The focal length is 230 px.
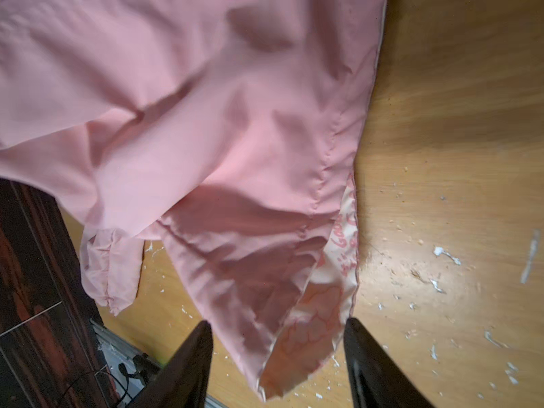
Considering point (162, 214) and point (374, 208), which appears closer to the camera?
point (374, 208)

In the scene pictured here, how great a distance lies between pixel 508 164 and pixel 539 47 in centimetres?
5.1

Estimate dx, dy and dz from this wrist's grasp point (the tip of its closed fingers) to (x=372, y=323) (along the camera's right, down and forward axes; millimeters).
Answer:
(84, 44, 95)

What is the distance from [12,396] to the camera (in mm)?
504

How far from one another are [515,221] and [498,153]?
38 mm

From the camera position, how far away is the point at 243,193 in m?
0.184

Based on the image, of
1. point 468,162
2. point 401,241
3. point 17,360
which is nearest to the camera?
point 468,162

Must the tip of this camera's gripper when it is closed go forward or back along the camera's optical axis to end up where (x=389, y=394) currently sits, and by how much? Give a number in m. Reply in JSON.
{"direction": "back", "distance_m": 0.036}

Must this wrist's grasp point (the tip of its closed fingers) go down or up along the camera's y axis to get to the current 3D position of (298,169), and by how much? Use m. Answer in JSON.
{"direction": "up", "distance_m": 0.073}

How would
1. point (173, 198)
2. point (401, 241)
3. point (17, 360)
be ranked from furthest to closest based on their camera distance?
point (17, 360)
point (173, 198)
point (401, 241)

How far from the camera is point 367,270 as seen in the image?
0.587 ft

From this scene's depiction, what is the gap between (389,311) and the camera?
17.9 centimetres

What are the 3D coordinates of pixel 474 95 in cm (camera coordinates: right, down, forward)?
(10.7, -5.4, 11.9)

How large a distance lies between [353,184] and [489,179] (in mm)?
72

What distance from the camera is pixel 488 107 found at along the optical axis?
0.385 feet

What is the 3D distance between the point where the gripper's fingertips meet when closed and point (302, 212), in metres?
0.091

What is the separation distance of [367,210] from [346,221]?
0.017 metres

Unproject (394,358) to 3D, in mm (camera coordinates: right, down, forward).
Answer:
(103, 121, 190)

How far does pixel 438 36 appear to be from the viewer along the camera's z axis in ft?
0.390

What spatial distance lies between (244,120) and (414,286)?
0.537 ft

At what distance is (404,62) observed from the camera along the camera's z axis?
12.9cm

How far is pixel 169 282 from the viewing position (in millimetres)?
346

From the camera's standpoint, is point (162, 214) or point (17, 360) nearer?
point (162, 214)

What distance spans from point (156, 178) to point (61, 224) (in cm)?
58.3

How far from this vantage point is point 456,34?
115 millimetres

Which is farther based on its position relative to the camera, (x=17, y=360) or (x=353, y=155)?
(x=17, y=360)

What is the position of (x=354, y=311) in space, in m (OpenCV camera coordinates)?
(0.071, 0.087, 0.196)
